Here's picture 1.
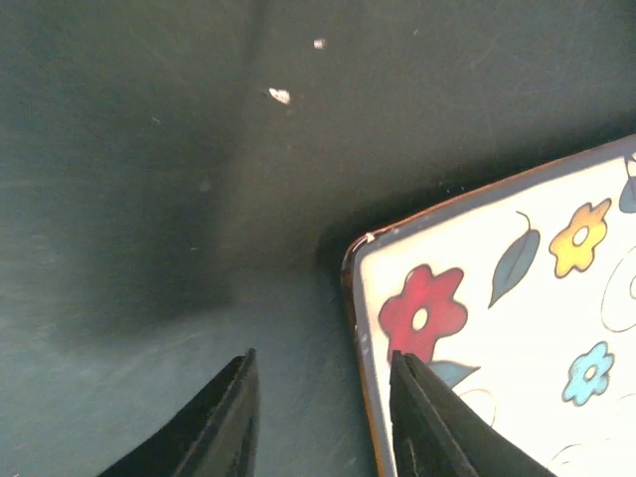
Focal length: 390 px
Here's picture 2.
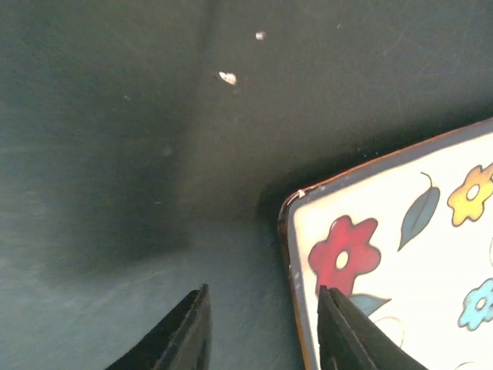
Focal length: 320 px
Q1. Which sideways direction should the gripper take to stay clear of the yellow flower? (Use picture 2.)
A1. left

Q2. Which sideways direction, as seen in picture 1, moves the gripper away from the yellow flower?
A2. left

